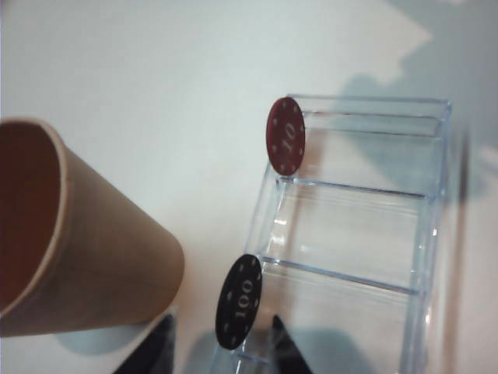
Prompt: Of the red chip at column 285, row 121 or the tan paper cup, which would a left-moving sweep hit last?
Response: The tan paper cup.

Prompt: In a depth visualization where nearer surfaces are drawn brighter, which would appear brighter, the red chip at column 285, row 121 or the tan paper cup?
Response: The tan paper cup.

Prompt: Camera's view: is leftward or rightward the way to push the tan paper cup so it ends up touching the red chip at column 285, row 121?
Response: Rightward.

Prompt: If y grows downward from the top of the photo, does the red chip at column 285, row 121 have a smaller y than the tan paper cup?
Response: Yes.

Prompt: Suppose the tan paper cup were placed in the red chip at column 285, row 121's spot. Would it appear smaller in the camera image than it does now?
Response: Yes.

